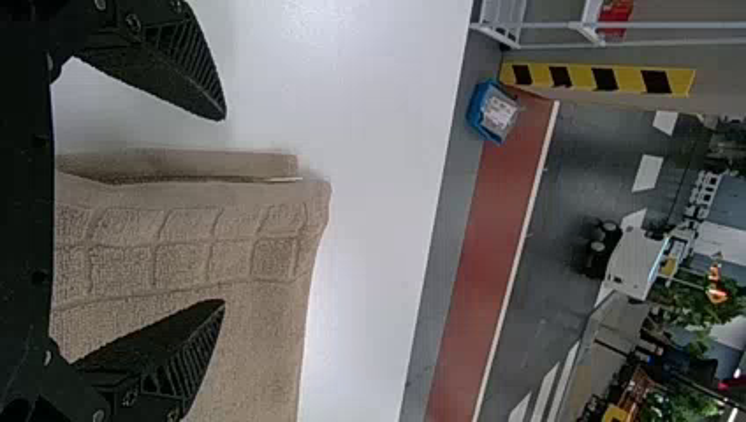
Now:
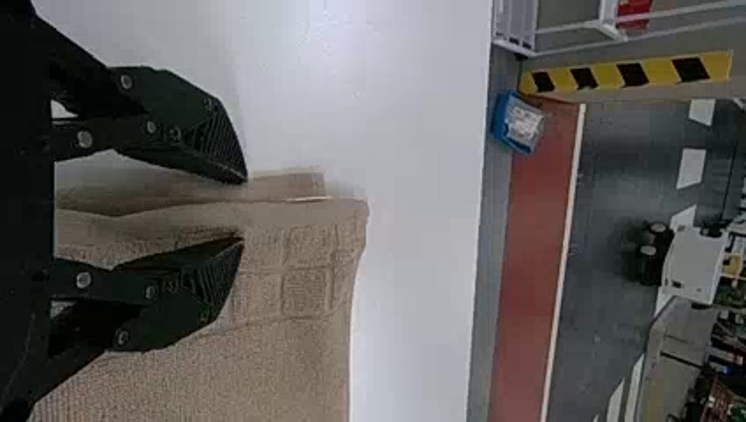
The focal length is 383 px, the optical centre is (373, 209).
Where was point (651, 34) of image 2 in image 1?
[627, 43]
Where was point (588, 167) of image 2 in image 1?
[553, 163]
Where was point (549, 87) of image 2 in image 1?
[527, 80]
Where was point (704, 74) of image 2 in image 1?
[667, 88]
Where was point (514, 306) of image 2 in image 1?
[468, 287]
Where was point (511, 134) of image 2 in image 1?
[484, 123]
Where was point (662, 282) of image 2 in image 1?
[605, 276]
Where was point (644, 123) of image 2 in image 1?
[611, 127]
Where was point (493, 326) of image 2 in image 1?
[446, 304]
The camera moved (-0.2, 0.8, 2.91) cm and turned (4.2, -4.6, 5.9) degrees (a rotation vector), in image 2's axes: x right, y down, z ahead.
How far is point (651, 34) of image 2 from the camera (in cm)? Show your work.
In image 1: (627, 43)
Lens distortion: small
With the camera's turn undone = (627, 43) rotated by (-4.2, 4.6, -5.9) degrees = (647, 40)
Parallax in y = 40 - 34 = 6 px, too small to triangulate
Depth ≈ 144.3 cm
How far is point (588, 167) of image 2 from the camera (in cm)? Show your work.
In image 1: (553, 163)
Lens distortion: small
With the camera's turn undone = (553, 163) rotated by (-4.2, 4.6, -5.9) degrees = (586, 169)
Parallax in x = 586 - 588 = -2 px, too small to triangulate
Depth ≈ 281.6 cm
